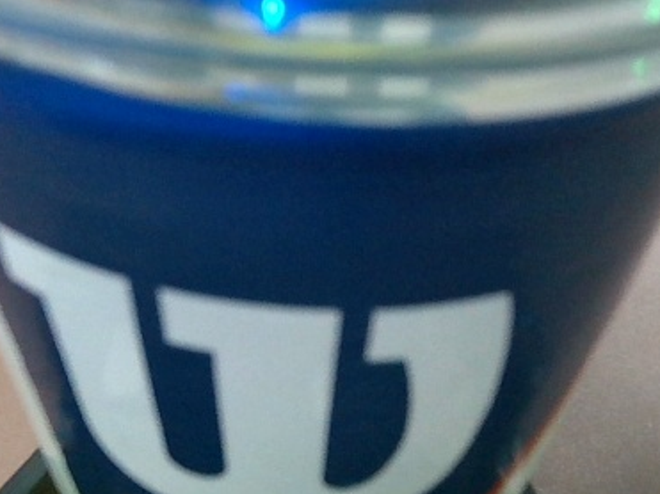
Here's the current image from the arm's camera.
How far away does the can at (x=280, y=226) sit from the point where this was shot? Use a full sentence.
As far as I can tell, the can at (x=280, y=226) is 14.6 cm from the camera.
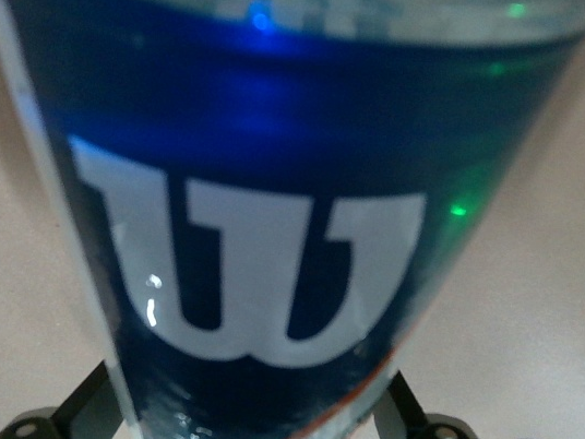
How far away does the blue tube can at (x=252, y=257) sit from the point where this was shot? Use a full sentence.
As far as I can tell, the blue tube can at (x=252, y=257) is 11.7 cm from the camera.
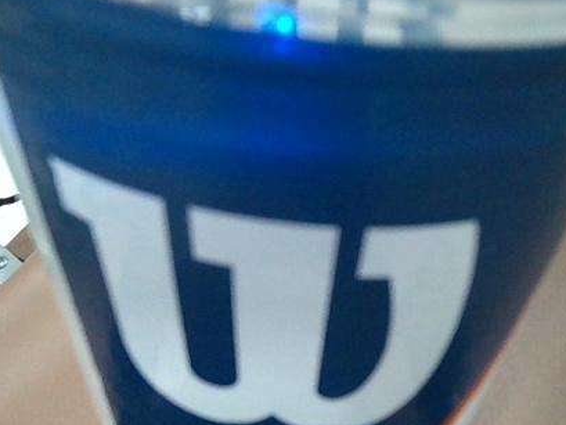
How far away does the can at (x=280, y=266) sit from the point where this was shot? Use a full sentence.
As far as I can tell, the can at (x=280, y=266) is 5.3 cm from the camera.
